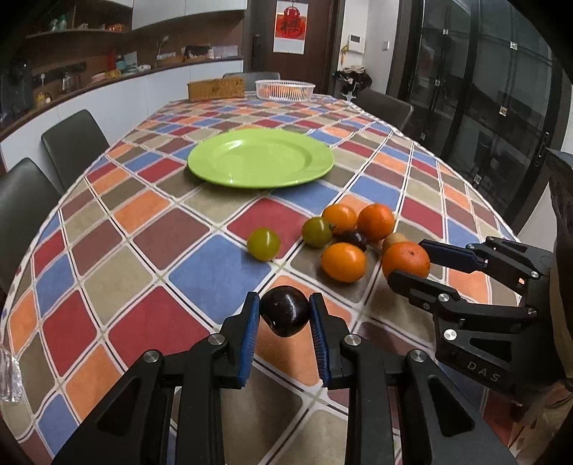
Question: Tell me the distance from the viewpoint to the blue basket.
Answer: No blue basket in this image

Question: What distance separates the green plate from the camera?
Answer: 0.324 m

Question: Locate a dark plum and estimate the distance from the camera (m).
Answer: (285, 317), 0.107 m

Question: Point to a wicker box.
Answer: (216, 88)

